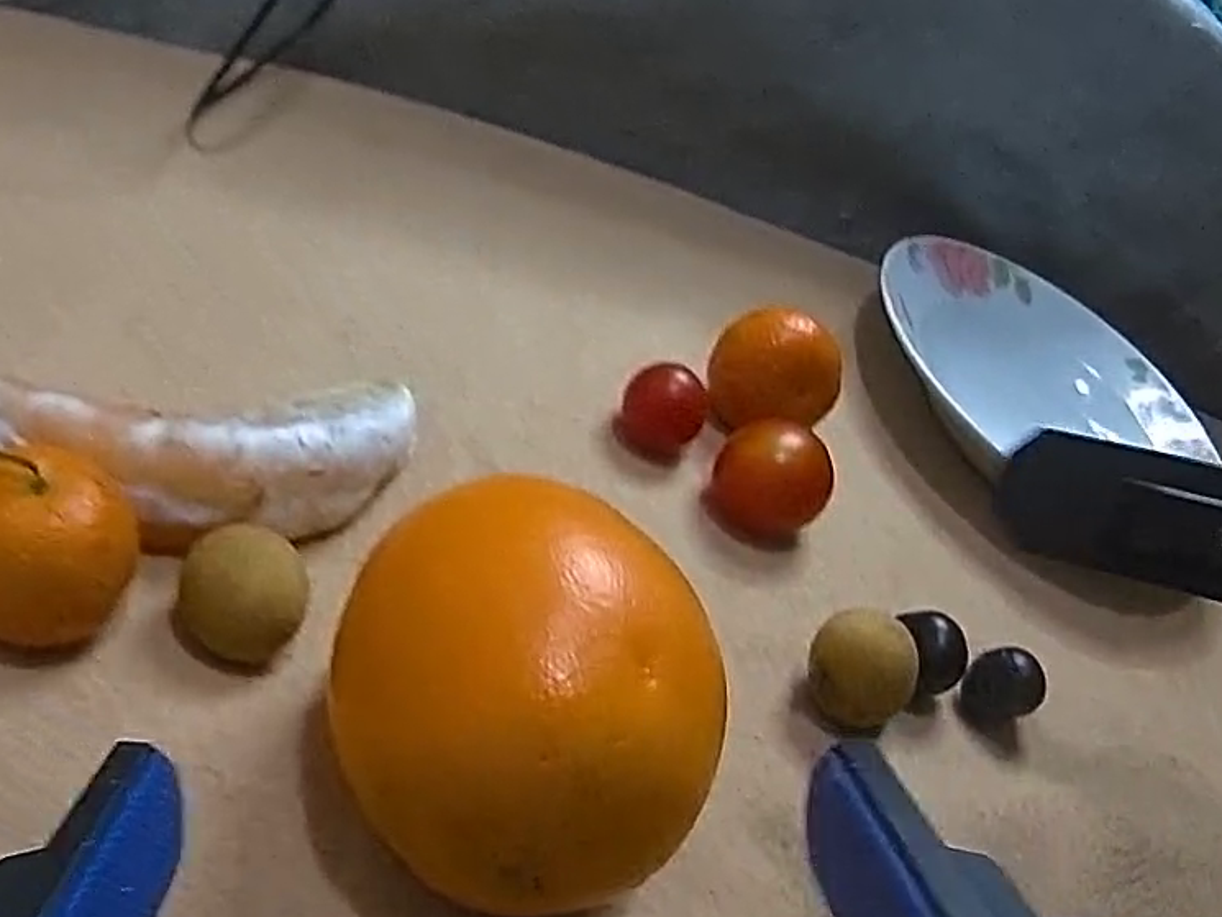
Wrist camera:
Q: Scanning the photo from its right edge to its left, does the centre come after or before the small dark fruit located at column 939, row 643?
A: after
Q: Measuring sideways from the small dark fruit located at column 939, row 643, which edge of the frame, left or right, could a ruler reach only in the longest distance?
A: left
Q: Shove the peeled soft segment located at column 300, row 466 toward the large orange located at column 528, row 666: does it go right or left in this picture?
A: right
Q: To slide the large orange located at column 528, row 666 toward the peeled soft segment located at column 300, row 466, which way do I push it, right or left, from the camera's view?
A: left
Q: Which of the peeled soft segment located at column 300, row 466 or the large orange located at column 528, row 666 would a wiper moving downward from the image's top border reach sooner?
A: the peeled soft segment
